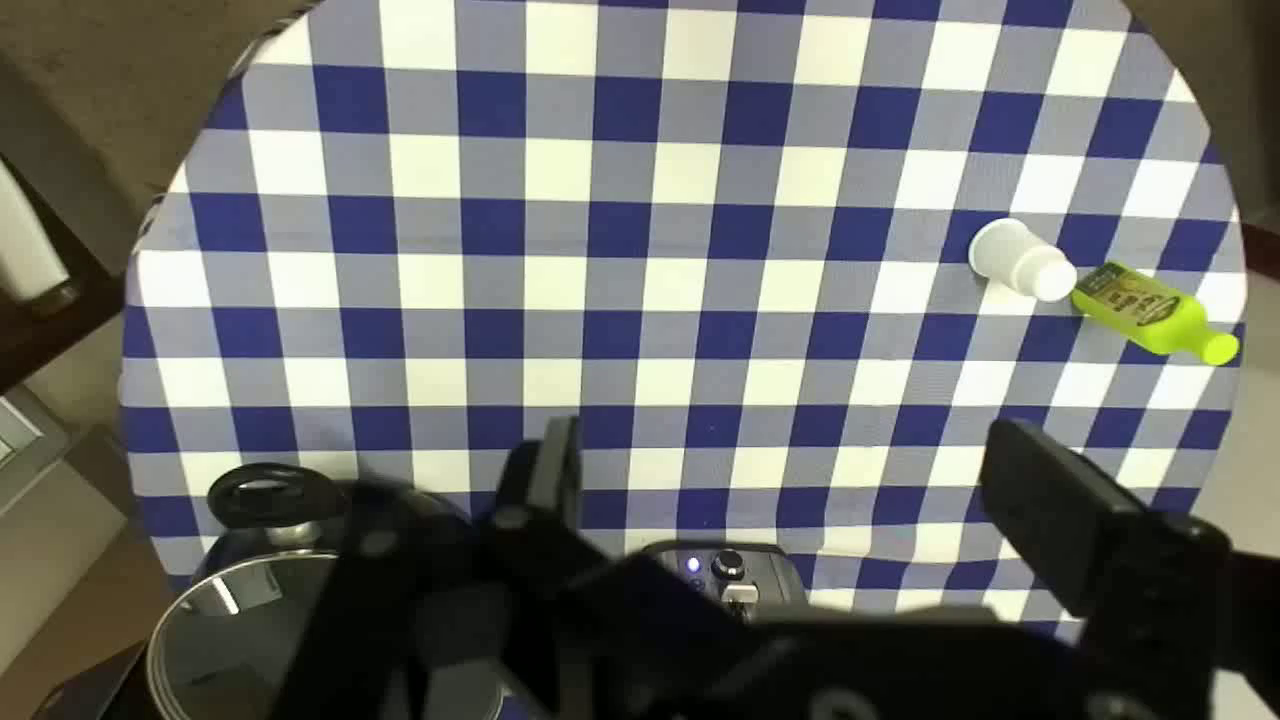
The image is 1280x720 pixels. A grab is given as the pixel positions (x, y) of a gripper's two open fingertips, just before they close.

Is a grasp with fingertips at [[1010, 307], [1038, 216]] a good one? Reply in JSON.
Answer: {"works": true}

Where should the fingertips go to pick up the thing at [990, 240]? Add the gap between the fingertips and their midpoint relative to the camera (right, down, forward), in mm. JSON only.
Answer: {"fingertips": [[997, 297], [1051, 227]], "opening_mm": 57, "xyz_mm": [268, -70, 514]}

